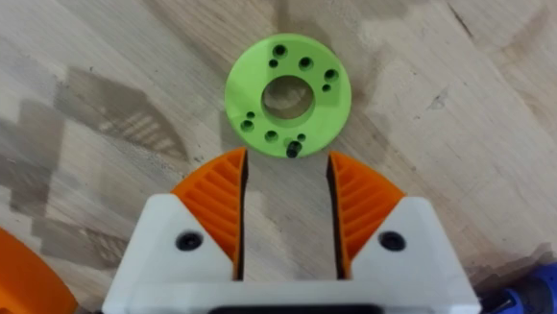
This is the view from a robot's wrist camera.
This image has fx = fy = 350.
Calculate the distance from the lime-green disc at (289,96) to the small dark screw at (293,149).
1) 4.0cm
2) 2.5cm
1

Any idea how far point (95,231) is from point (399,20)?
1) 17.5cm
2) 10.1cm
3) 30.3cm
3

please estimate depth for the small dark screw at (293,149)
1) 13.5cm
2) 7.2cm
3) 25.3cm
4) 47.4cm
3

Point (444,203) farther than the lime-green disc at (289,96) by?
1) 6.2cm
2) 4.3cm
2

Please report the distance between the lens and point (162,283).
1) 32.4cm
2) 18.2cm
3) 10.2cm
3

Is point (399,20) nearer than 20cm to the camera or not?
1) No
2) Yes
1

